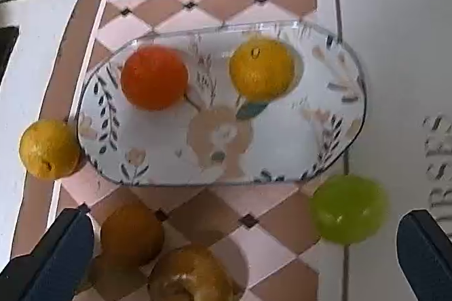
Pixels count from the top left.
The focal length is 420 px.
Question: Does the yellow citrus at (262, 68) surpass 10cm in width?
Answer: no

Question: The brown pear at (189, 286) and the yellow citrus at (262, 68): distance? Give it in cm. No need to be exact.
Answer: around 19cm

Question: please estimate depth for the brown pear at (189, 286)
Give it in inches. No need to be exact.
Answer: around 11in

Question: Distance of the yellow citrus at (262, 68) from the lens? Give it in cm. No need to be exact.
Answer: around 35cm

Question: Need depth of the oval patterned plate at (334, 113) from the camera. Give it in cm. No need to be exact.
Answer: around 37cm

